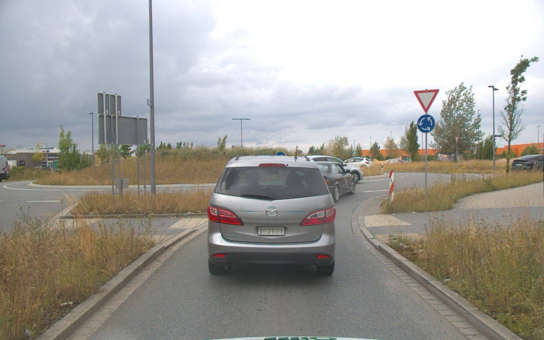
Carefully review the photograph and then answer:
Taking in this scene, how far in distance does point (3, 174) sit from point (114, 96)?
114ft

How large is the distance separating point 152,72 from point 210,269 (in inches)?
389

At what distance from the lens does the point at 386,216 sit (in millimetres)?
12133

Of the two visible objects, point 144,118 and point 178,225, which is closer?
point 178,225

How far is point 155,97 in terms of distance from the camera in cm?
1457

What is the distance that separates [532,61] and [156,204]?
20.0 m

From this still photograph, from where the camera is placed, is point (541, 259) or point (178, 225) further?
point (178, 225)

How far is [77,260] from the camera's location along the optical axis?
215 inches

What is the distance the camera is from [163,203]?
42.6ft

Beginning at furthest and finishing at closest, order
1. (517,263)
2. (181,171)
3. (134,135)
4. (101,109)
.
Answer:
(181,171)
(134,135)
(101,109)
(517,263)

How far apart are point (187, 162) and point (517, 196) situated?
19876mm

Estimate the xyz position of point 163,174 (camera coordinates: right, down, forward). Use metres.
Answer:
(-6.79, 0.44, 27.46)

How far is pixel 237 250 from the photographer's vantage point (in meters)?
5.59

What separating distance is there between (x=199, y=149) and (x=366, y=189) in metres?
15.4

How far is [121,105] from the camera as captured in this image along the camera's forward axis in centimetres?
1510

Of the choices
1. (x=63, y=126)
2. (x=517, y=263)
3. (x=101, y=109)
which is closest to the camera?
(x=517, y=263)

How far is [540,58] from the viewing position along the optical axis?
22892mm

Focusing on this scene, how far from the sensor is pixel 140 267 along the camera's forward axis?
6.28m

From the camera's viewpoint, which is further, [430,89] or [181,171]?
[181,171]

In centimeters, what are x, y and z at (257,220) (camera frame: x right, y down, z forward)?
(-23, 63, 565)

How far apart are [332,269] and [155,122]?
32.9 ft

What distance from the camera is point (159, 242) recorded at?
8.41 meters

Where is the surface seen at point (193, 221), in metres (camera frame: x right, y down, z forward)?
(-2.12, 1.33, 11.72)
